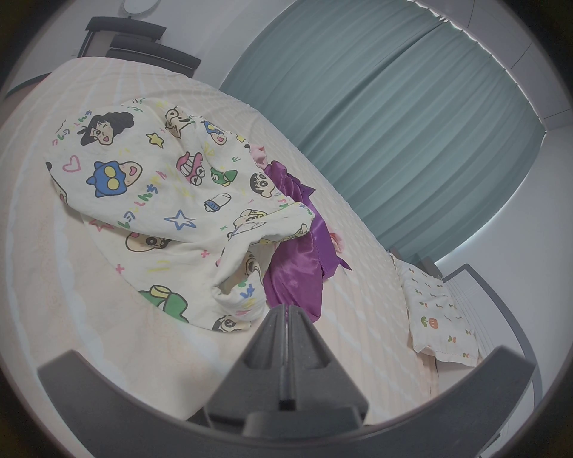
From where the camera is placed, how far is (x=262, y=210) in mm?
162

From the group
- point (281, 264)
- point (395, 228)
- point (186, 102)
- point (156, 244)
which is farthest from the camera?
point (395, 228)

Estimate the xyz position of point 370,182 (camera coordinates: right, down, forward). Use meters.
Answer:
(0.709, -0.393, 1.168)

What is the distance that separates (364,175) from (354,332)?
1.26 metres

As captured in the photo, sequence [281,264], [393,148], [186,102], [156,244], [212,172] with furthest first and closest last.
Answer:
[393,148] → [186,102] → [212,172] → [281,264] → [156,244]

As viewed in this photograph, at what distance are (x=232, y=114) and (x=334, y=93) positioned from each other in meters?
1.08

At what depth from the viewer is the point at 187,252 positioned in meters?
0.13

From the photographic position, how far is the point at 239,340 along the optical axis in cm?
12.4

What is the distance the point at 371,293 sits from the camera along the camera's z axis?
370mm

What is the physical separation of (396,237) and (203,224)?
1.48 meters

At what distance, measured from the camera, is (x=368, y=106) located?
989mm

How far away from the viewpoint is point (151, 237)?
0.398 ft

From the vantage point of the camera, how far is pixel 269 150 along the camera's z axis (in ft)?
1.80

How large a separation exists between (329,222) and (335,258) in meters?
0.26

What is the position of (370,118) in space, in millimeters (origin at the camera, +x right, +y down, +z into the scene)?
(702, -922, 1017)

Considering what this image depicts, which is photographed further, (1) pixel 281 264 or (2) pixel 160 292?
(1) pixel 281 264

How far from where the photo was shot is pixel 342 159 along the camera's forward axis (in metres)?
1.23

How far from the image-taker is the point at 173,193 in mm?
130

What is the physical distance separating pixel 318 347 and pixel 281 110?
1.80 metres

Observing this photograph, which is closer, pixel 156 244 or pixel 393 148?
pixel 156 244

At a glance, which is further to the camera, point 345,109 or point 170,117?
point 345,109

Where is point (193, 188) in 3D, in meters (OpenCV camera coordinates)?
(-0.112, -0.049, 0.169)

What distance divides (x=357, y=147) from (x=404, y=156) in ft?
1.31
